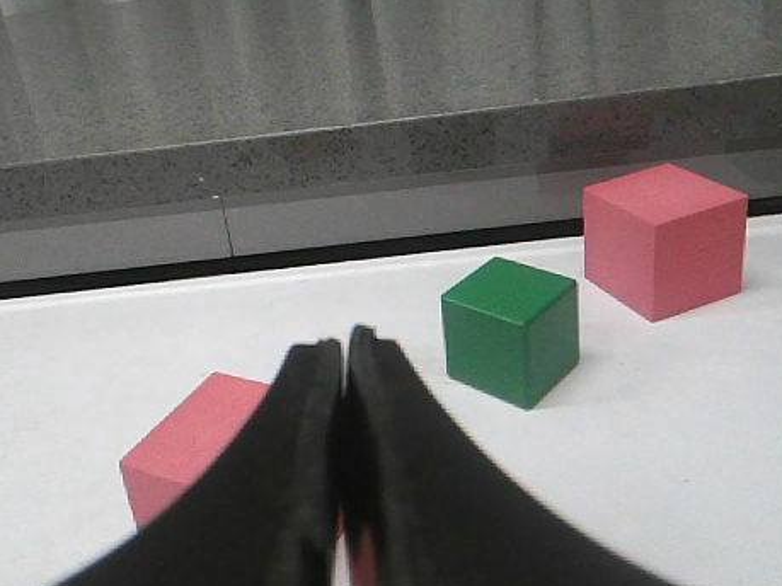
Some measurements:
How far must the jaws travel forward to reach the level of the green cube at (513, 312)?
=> 249 mm
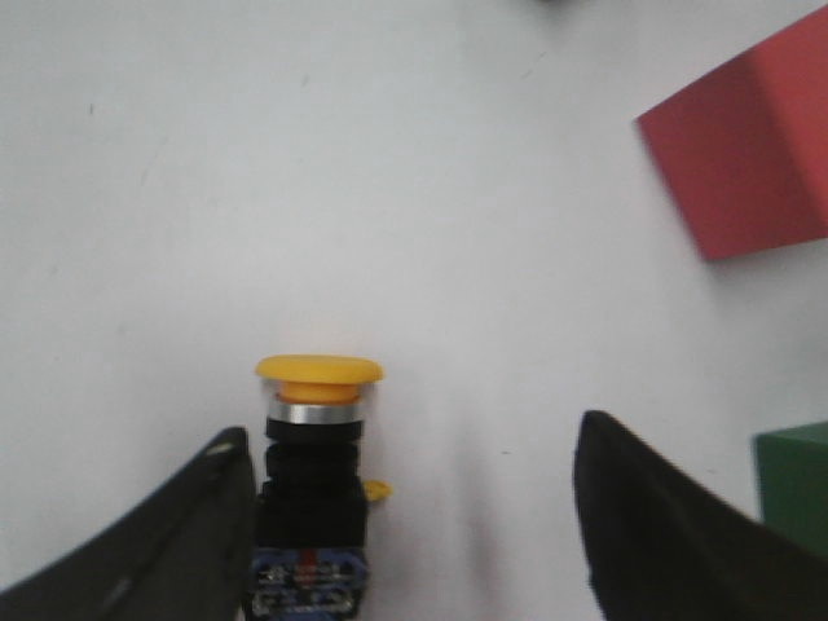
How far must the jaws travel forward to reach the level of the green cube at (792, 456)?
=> 80 mm
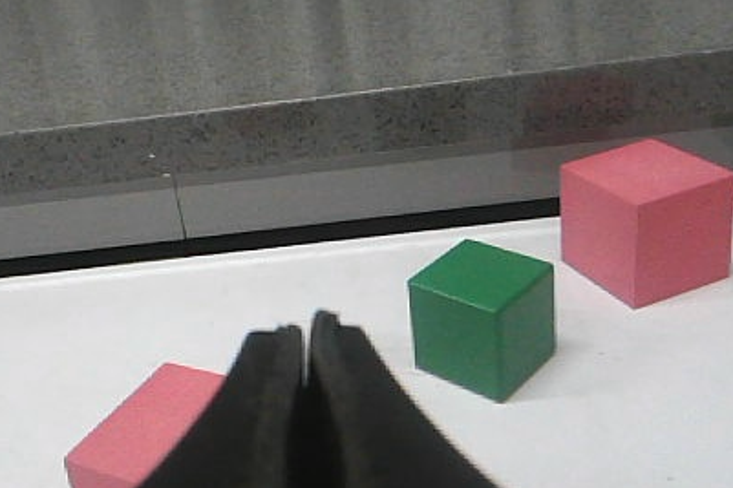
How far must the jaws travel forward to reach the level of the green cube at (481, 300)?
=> 249 mm
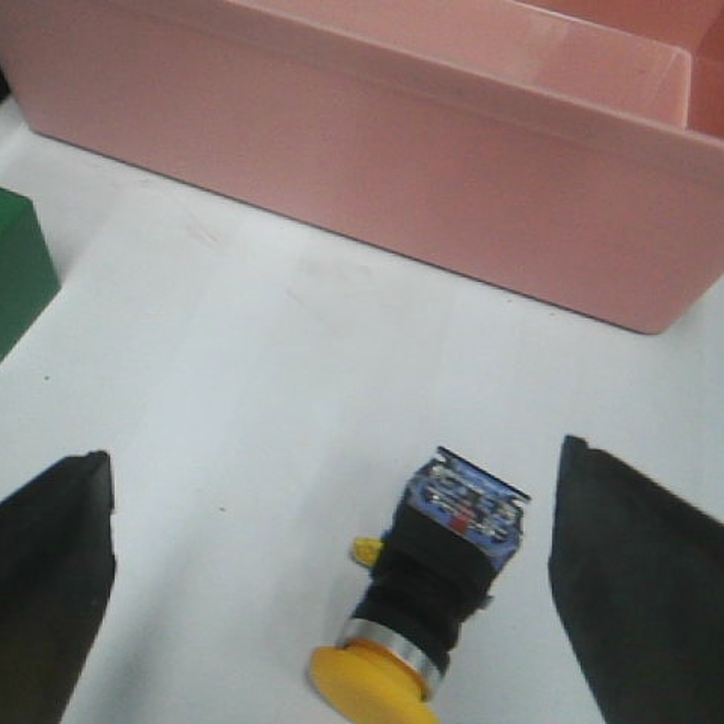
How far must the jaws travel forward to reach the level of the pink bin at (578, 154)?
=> 143 mm
